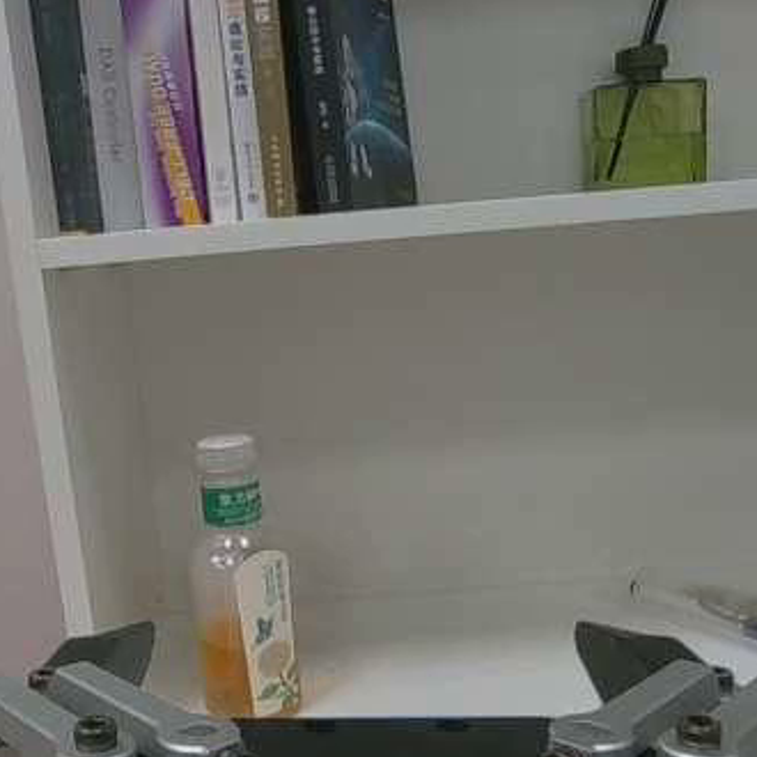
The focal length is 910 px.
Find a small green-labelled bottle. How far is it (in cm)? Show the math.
Location: (666, 127)
Endpoints: (582, 118), (704, 114)
Size in the image = √((704 − 582)² + (118 − 114)²) = 122 px
True size ≈ 9.5 cm
Depth = focal length × true size / size in the image = 910 × 9.5 / 122 = 70.9 cm
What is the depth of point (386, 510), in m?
0.83
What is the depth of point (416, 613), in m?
0.81
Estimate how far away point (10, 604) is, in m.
0.86
